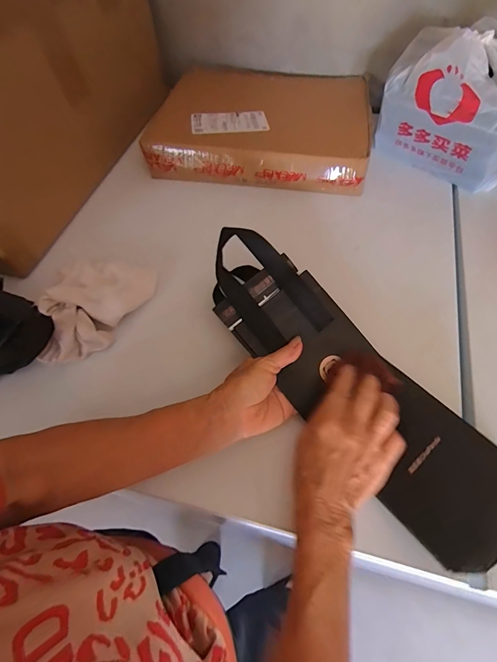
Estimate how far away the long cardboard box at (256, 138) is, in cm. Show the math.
Opposite edges: (144, 128), (371, 146)
Real size ~ 42.6 cm
Apparent size = sqrt((371 - 144)**2 + (146 - 128)**2) = 228 px
Focal length ~ 360 px
Depth = focal length * real size / apparent size = 360 * 42.6 / 228 = 67.3 cm
